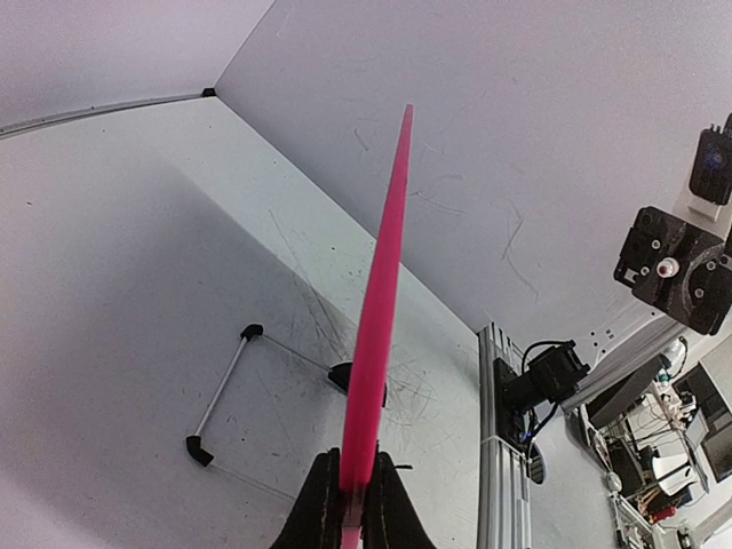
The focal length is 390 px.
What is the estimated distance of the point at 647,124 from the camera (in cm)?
53.1

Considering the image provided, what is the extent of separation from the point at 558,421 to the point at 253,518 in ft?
2.41

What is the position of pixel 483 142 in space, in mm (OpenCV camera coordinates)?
(222, -218, 632)

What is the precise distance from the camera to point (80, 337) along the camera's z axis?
0.806ft

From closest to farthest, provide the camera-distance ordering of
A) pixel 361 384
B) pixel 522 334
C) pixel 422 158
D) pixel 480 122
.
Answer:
pixel 361 384 < pixel 480 122 < pixel 422 158 < pixel 522 334

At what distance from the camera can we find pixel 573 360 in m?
0.53

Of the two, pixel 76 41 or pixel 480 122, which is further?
pixel 480 122

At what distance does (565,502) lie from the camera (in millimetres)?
540

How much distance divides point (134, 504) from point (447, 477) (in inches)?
14.07

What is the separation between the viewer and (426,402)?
1.630ft

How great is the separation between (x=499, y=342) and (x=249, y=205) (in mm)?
552

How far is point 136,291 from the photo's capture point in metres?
0.31

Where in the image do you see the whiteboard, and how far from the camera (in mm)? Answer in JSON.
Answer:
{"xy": [275, 414], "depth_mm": 330}

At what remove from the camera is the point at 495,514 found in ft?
1.34

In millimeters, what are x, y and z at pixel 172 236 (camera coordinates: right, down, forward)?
(-195, -33, 382)

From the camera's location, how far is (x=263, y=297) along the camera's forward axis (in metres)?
0.42

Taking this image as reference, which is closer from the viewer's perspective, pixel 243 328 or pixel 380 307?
pixel 380 307

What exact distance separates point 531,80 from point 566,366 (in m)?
0.47
